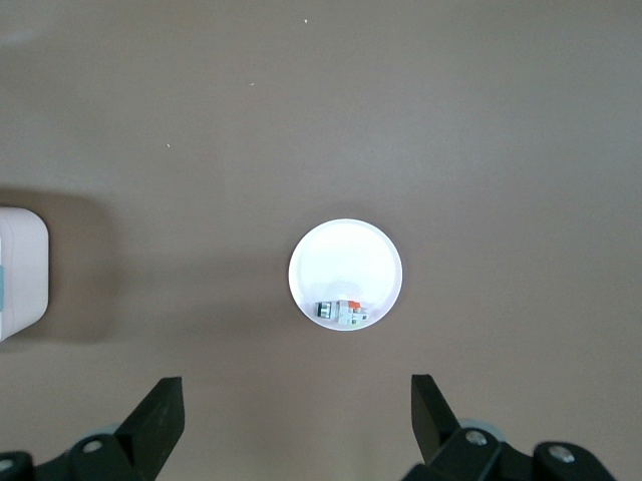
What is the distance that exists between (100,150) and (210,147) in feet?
0.590

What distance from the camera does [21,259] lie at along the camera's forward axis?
55.9cm

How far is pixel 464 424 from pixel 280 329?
1.198 feet

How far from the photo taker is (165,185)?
634 millimetres

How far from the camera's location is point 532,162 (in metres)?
0.624

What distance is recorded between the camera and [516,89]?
24.08 inches

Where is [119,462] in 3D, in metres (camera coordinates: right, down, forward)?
(-0.051, 0.056, 0.097)

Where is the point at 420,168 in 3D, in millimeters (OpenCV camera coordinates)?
(157, -119, 627)

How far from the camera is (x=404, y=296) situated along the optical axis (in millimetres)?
651

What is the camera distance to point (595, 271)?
0.643 metres

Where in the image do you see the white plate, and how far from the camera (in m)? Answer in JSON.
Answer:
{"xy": [344, 267], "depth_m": 0.644}

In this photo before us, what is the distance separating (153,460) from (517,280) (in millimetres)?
645

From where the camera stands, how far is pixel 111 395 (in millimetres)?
675

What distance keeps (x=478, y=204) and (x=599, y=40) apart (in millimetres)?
312

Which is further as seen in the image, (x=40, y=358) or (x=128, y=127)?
(x=40, y=358)

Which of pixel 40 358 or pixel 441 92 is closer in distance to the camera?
pixel 441 92

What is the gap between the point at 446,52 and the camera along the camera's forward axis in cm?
60.6
